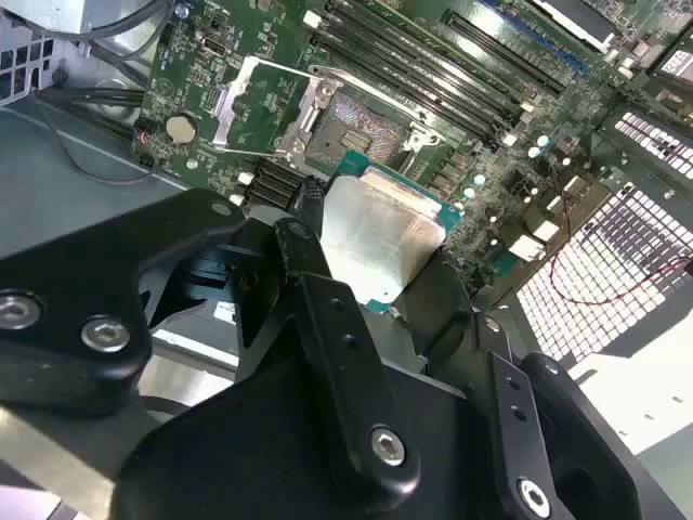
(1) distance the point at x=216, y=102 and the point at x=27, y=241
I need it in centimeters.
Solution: My estimate is 14.4 cm.
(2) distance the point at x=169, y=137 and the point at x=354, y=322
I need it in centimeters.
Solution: My estimate is 27.4 cm.
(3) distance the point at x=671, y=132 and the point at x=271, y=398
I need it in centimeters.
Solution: My estimate is 27.3 cm.
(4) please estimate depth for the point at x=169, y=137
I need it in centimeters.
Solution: 30.6 cm from the camera.
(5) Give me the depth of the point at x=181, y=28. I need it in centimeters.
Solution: Estimated at 26.7 cm.
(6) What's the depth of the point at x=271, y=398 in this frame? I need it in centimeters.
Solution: Approximately 7.0 cm.
